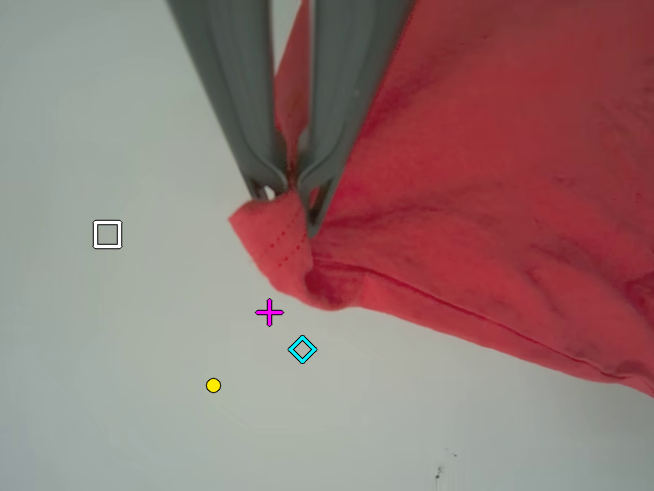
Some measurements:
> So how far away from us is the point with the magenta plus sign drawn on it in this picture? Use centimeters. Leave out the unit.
25.4
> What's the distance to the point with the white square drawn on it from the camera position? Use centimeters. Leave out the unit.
23.5
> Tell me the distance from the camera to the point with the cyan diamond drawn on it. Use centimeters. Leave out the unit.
25.5
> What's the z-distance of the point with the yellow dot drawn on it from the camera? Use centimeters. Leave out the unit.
24.2
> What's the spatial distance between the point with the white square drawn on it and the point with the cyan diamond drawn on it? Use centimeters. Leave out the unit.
17.2
